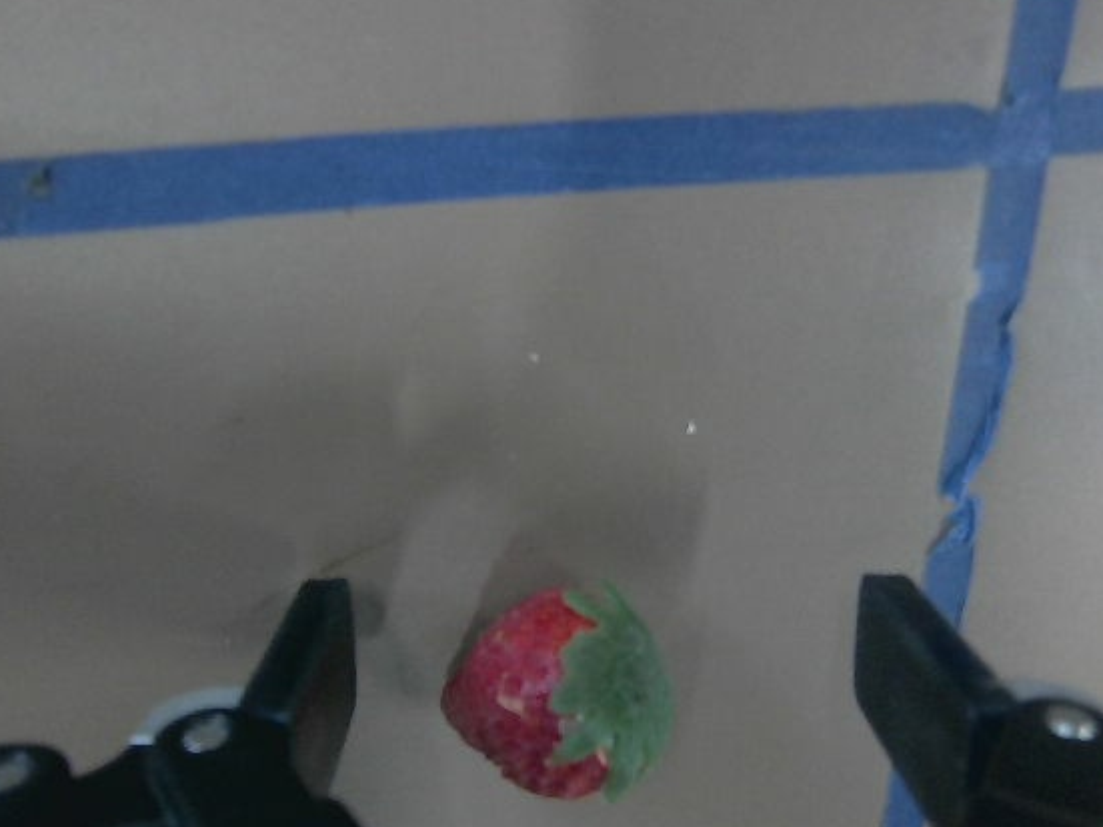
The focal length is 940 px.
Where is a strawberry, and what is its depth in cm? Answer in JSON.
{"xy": [557, 695], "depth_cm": 13.5}
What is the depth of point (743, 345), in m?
0.15
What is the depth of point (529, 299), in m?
0.14
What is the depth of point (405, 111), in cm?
12.4
